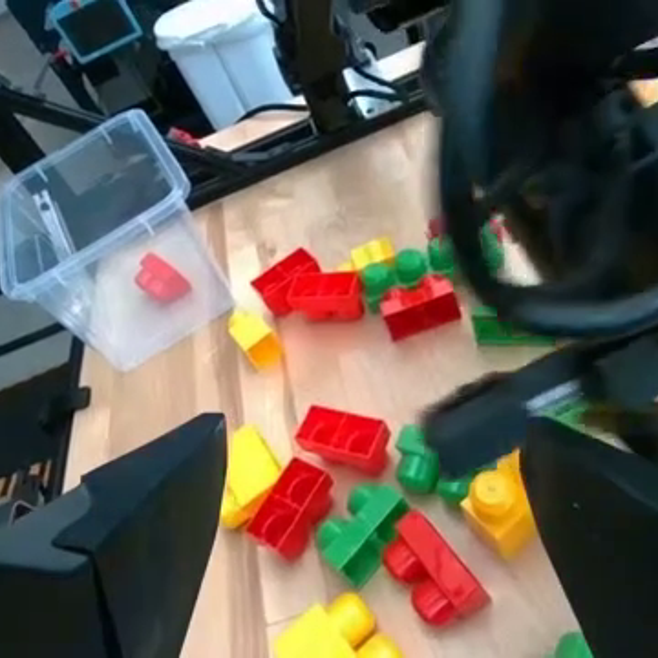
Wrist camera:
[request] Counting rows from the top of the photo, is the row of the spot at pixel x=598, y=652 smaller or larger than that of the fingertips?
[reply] Larger.
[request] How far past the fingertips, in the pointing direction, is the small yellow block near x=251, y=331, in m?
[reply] About 0.41 metres.
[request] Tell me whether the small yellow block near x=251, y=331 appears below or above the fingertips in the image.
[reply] Above.
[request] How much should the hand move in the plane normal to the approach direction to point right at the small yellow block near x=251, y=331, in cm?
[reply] 8 centimetres left and 13 centimetres down.
